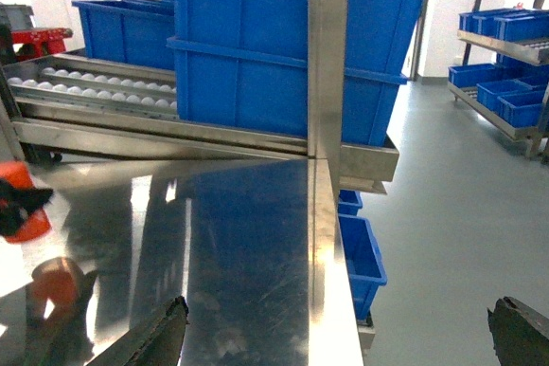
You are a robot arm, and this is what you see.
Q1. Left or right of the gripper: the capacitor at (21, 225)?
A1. Left

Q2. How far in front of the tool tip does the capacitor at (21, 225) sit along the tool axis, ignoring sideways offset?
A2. About 26.1 centimeters

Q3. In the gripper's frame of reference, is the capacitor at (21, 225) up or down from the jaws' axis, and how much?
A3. 13.0 centimeters down

